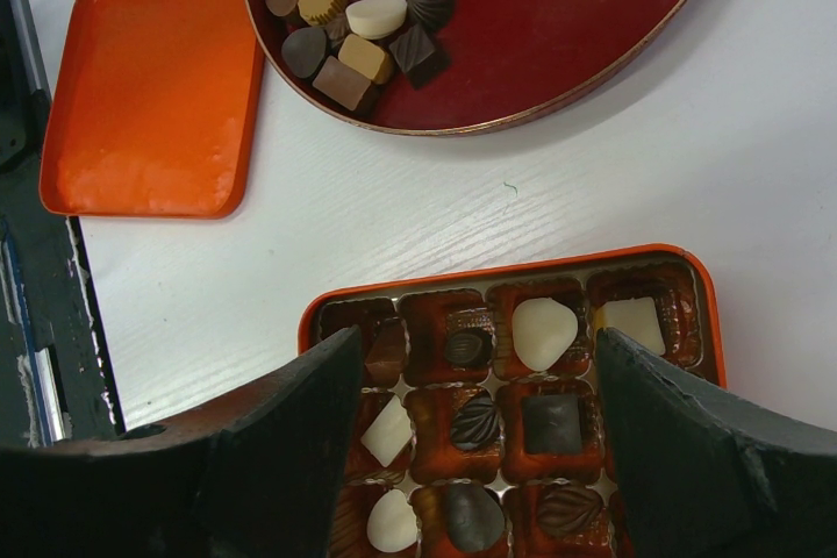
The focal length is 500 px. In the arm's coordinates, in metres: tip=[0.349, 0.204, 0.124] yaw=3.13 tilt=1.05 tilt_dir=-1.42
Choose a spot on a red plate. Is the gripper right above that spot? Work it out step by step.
Red plate: pixel (534, 49)
Where the gripper would land: (532, 342)
Gap right in the image ≈ 0.000 m
Gap up in the image ≈ 0.161 m
Image right, in the arm's axes = (cos(yaw), sin(yaw)) = (cos(3.13), sin(3.13)) = (-1.000, 0.012)
Image up, in the arm's axes = (-sin(yaw), cos(yaw)) = (-0.012, -1.000)
Move = gap right · image right + gap up · image up = 0.000 · (-1.000, 0.012) + 0.161 · (-0.012, -1.000) = (-0.002, -0.161) m
Goal = tip + move = (0.349, 0.204) + (-0.002, -0.161) = (0.347, 0.043) m
Length of the move = √((-0.002)² + (-0.161)²) = 0.161 m
Lined up (within 0.02 m)? 0.161 ≥ 0.02, so no
